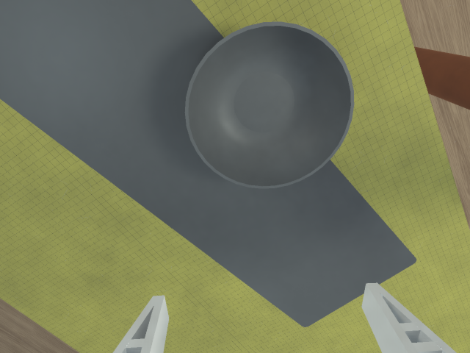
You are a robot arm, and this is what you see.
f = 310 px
how far is the bowl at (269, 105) off the gripper centerline, left or right (centimeters)? Number only. Use signs: + is right. 3.2
vertical offset of the bowl from the tool axis in the end effector's frame (centimeters)? Number only. Count up as positive. 2.3
Does the surface at (135, 313) lie on the left-hand or right-hand side of the gripper? left
Alignment to the surface at (409, 63), two components please: lateral and vertical. (in centimeters) Number only. Use signs: + is right and up. [17.2, 6.3]
To have my jaws aim straight at the surface at (135, 313), which way in my camera view: up or down? down
Does the surface at (108, 285) sit on the left-hand side of the gripper in this picture? yes
Distance from the jaw tips to the bowl along the approach axis (centimeters)? Number only. 23.4
Along the line the hand is pointing, how far ahead of the fingertips does the surface at (409, 63) lie (centimeters)? Number only. 23.8
